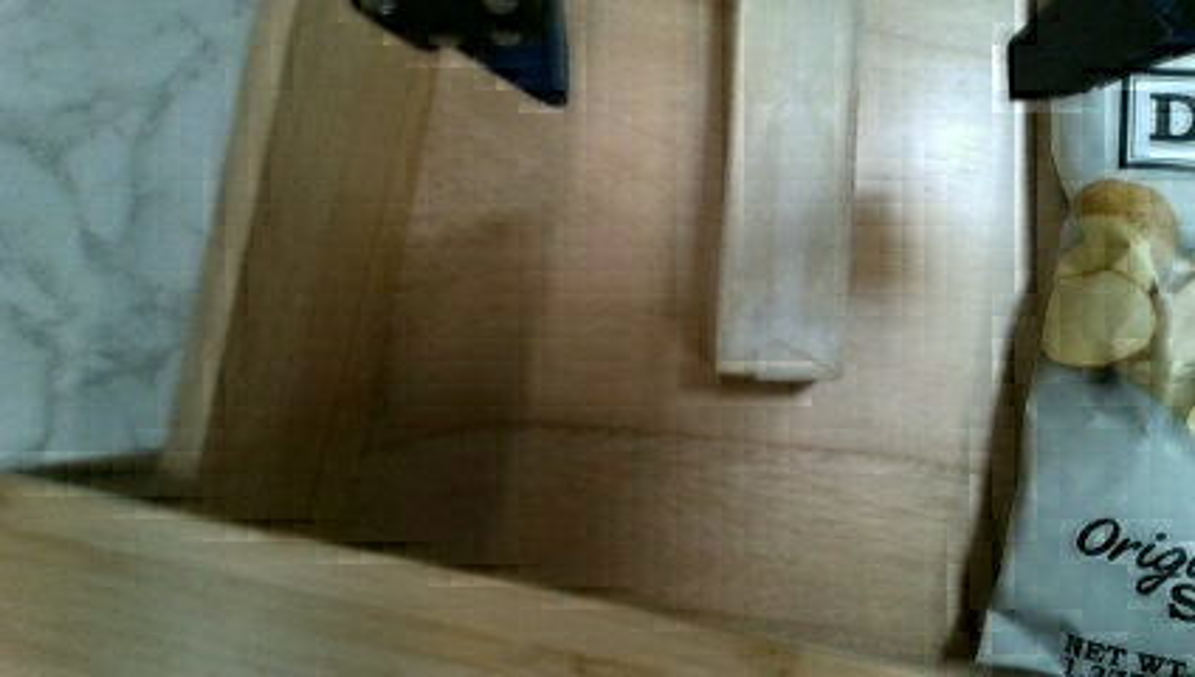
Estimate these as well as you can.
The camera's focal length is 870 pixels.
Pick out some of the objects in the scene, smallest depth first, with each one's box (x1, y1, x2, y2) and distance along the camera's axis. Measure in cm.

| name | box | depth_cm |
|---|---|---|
| light wooden block | [716, 0, 860, 381] | 21.8 |
| wooden drawer | [163, 0, 1032, 663] | 25.4 |

